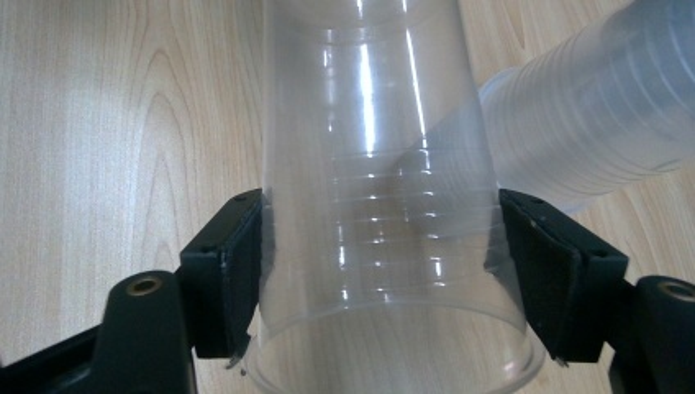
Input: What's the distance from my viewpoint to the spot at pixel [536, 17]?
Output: 12.2 in
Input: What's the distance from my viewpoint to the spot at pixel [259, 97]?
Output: 8.8 in
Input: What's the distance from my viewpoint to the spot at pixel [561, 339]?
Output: 2.7 in
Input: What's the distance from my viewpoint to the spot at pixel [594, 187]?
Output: 5.1 in
